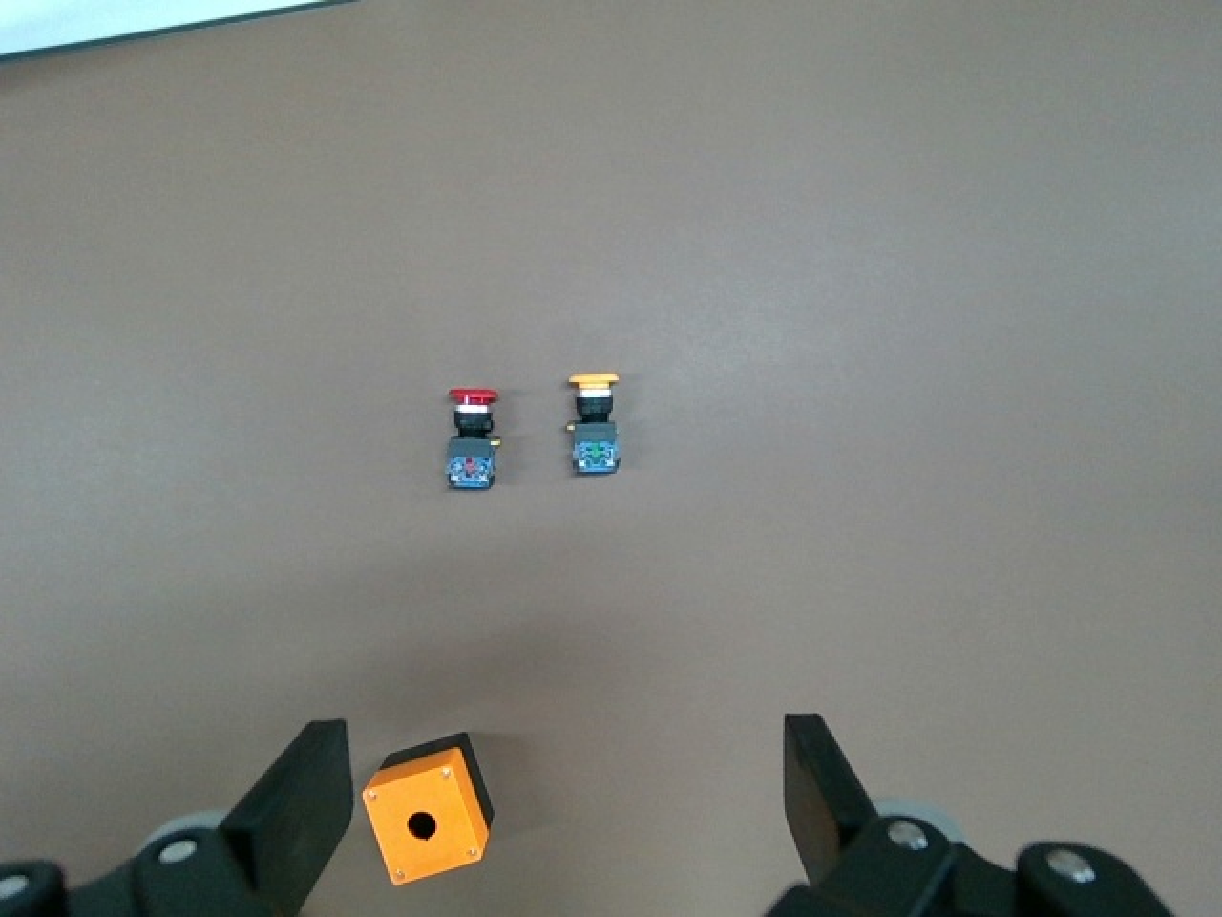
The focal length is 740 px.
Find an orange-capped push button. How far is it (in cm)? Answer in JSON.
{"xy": [426, 797], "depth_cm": 54.9}
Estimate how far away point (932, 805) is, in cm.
61.1
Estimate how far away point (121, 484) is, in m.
0.601
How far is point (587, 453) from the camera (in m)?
0.571
